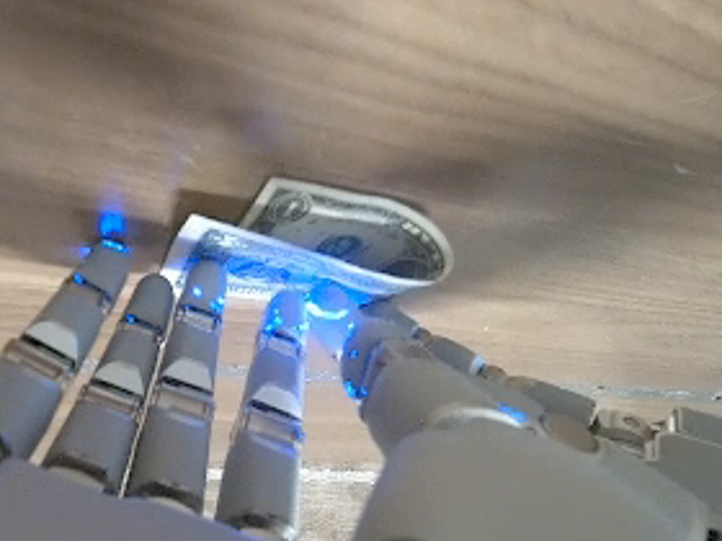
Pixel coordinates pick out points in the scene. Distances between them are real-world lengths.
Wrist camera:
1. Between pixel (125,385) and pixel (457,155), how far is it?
About 0.108 m apart.
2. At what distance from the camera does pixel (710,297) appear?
I'd estimate 0.327 m.
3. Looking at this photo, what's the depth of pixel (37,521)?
Roughly 0.056 m.
